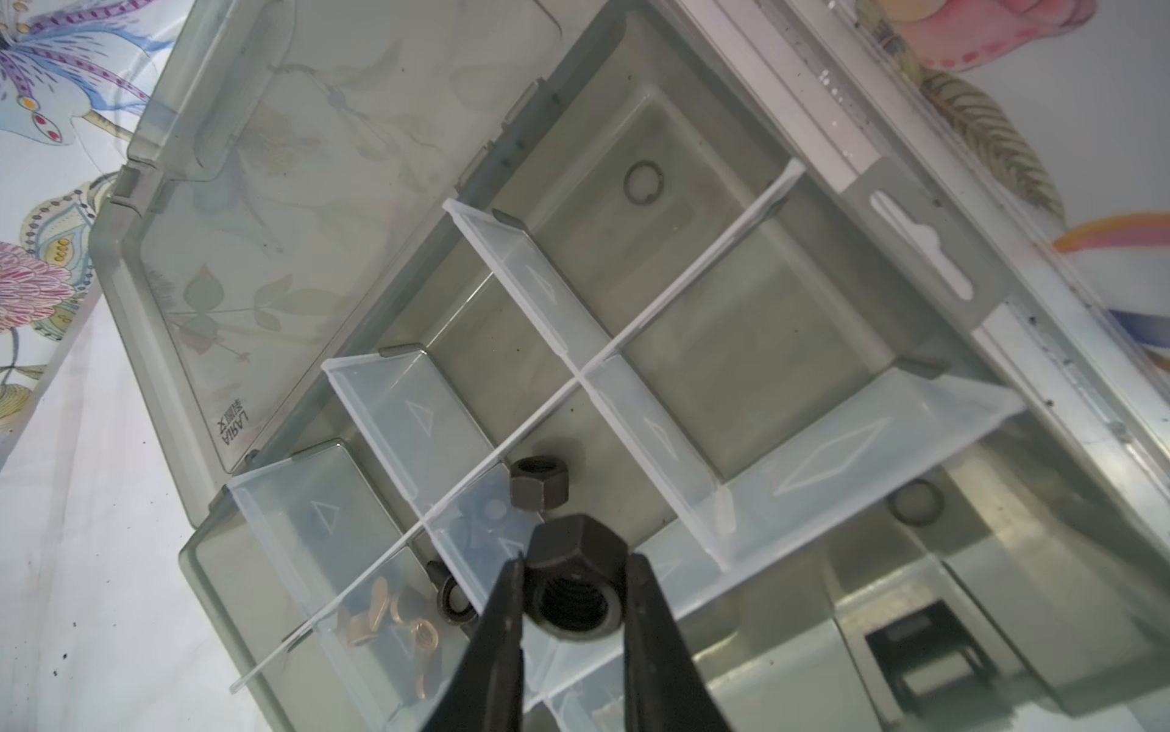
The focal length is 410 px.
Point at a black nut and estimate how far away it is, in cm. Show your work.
Position in the image: (574, 560)
Endpoints: (526, 573), (624, 580)
Size in the image = sqrt((624 - 526)^2 + (580 - 573)^2) = 98 px
Real size ≈ 2.1 cm
Distance = focal length * real size / size in the image = 410 * 2.1 / 98 = 8.8 cm
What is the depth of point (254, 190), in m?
0.219
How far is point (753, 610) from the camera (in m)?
0.160
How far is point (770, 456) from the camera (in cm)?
14.9
